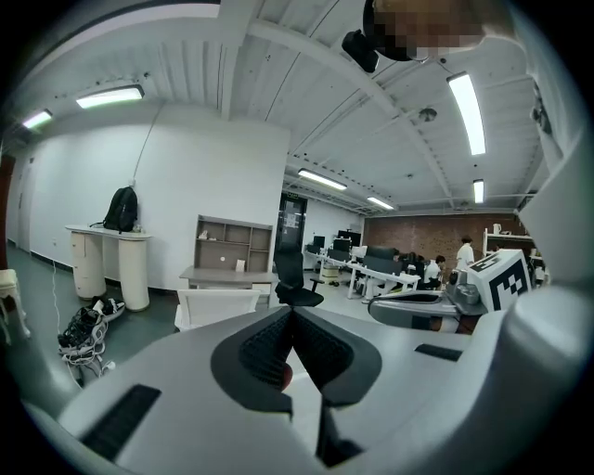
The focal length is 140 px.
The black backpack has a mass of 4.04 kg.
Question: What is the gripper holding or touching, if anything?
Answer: The gripper doesn't clearly appear to be holding anything, though a small reddish thing is partly visible between its fingers.

Question: Say how far the chair located at (215, 307) is from the spot at (342, 209).
Answer: Looks like 5.63 meters.

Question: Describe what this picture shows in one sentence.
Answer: A wide-angle view from a gripper shows an office-like room with white walls, desks, chairs, a backpack on a white stand, and some people working in the background.

Question: Is the distance from the camera to the spot at (405, 250) greater than the distance to the chair located at (215, 307)? (Y/N)
Answer: Y

Question: Which of the two, the spot at (415, 200) or the spot at (376, 231), is further from the camera?
Answer: The spot at (376, 231) is more distant.

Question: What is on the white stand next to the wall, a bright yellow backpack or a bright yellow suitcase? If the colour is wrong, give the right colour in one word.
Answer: Black

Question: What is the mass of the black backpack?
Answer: The black backpack has a mass of 4.04 kg.

